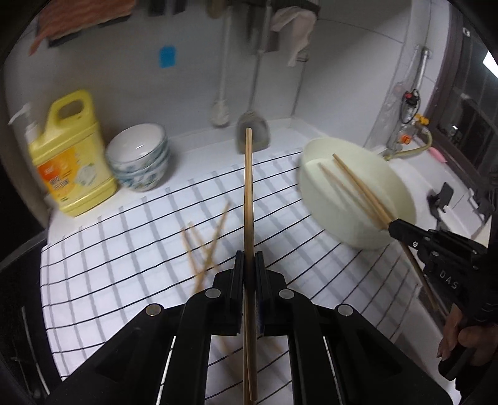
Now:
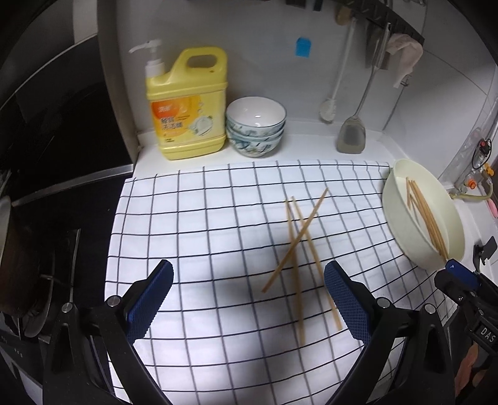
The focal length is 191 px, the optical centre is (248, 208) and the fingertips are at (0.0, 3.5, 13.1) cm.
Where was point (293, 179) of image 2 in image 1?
[189, 203]
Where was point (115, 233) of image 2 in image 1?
[45, 305]
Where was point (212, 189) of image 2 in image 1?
[111, 238]
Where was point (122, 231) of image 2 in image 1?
[49, 303]
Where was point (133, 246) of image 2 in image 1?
[61, 314]
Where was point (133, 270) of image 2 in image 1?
[68, 338]
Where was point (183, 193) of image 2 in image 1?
[87, 250]
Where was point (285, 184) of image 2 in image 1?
[181, 211]
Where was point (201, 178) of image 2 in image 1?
[99, 231]
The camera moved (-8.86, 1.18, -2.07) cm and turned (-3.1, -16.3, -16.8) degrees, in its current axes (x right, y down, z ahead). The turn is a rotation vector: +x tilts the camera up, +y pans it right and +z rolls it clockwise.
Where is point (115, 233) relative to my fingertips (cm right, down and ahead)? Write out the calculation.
In image 1: (45, 305)
Lens distortion: too large to triangulate
Estimated depth ≈ 25.0 cm
Right of the camera ≈ -21.3 cm
Down from the camera ≈ 4.0 cm
From the fingertips = (right, down, depth) - fingertips = (-21.3, 4.0, 25.0) - (0.0, 3.5, 13.1) = (-21.3, 0.5, 11.9) cm
Is that point where the fingertips would close? no
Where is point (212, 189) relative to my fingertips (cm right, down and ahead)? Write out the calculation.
In image 1: (111, 238)
Lens distortion: too large to triangulate
Estimated depth ≈ 32.8 cm
Right of the camera = (x - centre x) × depth / focal length = (212 - 248) × 32.8 / 191 = -6.2 cm
Down from the camera = (y - centre y) × depth / focal length = (189 - 208) × 32.8 / 191 = -3.3 cm
From the fingertips = (right, down, depth) - fingertips = (-6.2, -3.3, 32.8) - (0.0, 3.5, 13.1) = (-6.2, -6.8, 19.7) cm
Is that point where the fingertips would close? no
